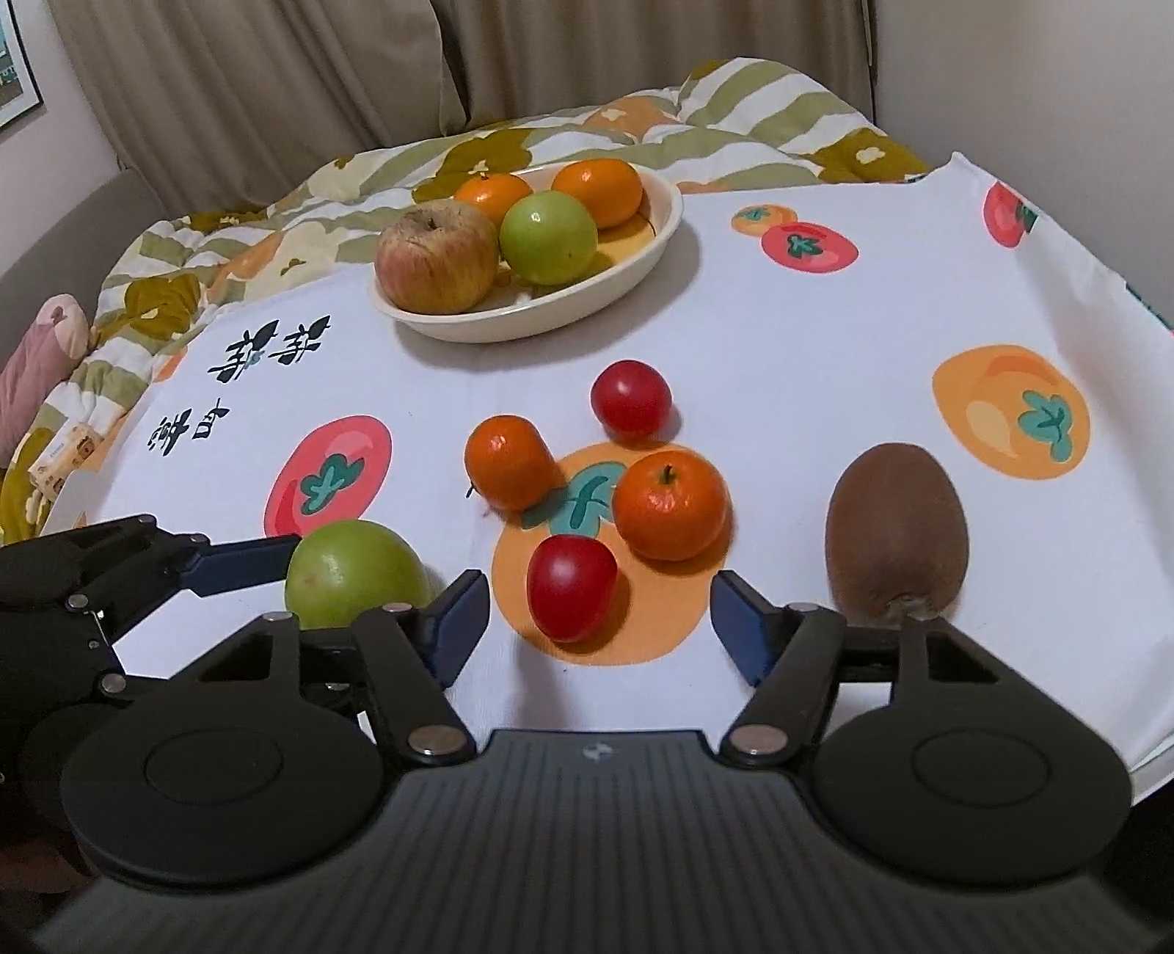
Left or right: which way does the brown kiwi travel to reach the green apple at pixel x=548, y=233 in this shot?
left
Which side of the image would the small red fruit at pixel x=629, y=395 move toward on its way to the brown kiwi, the left or the right?
right
to bring the brown kiwi to the green apple, closer to camera or farther from camera?
farther
